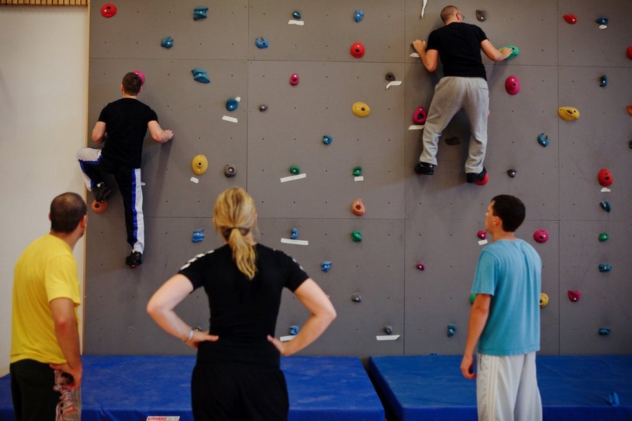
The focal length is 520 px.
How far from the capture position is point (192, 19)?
4375 millimetres

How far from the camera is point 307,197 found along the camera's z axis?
4.38m

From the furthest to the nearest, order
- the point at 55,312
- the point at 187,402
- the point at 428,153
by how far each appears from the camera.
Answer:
1. the point at 428,153
2. the point at 187,402
3. the point at 55,312

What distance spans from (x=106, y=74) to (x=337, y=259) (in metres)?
2.49

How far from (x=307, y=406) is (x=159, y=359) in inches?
59.8

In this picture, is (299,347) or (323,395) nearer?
(299,347)

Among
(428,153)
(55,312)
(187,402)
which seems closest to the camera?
(55,312)

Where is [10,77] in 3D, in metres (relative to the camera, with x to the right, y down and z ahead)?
(-2.60, -1.13, 4.39)

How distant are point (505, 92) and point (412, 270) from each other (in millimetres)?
1738

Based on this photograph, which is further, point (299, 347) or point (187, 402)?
point (187, 402)

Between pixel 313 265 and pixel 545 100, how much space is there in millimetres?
2455

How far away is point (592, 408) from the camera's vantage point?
3199 mm

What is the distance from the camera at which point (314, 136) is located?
4.39 metres

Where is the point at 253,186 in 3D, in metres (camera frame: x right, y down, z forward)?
(-0.53, -0.20, 4.36)

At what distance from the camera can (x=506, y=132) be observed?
14.6ft

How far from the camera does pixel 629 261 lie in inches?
176

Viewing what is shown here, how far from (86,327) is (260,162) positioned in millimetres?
1994

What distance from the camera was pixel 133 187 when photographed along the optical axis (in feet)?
13.6

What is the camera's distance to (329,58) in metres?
4.41

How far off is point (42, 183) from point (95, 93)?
892 mm

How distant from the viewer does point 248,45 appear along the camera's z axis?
438cm

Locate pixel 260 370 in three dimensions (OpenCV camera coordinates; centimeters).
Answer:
(-21, 60, 194)

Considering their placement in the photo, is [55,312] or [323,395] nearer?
[55,312]
